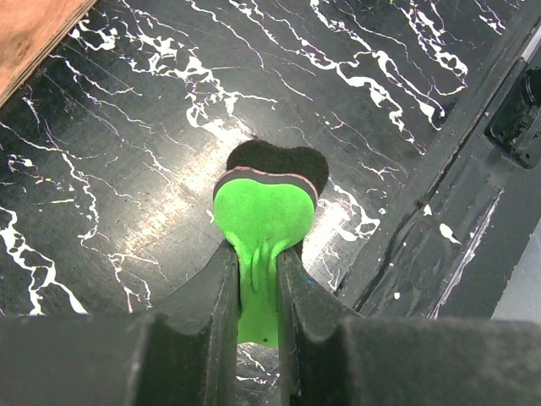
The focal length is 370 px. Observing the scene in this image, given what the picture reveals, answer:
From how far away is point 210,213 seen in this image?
33.1 centimetres

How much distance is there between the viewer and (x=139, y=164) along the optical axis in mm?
325

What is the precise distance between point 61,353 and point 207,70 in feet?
1.187

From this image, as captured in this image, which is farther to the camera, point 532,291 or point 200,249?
point 532,291

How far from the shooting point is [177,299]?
8.6 cm

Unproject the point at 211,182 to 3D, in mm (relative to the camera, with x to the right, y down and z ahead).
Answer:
(-54, -19, 338)

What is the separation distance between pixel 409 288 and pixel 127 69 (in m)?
0.345

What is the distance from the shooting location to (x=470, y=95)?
0.433 metres

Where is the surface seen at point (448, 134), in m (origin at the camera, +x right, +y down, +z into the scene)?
(0.200, -0.076, 0.413)

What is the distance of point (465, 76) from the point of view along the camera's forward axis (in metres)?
0.437

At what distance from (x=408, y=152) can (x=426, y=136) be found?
1.26 inches

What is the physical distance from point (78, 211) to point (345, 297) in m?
0.251

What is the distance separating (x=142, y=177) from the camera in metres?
0.324

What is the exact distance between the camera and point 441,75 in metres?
0.428

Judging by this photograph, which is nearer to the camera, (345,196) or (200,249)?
(200,249)

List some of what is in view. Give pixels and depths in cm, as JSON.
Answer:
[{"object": "green eraser", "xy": [261, 211], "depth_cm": 11.9}]

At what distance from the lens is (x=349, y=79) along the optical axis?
1.303ft

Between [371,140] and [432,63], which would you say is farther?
[432,63]
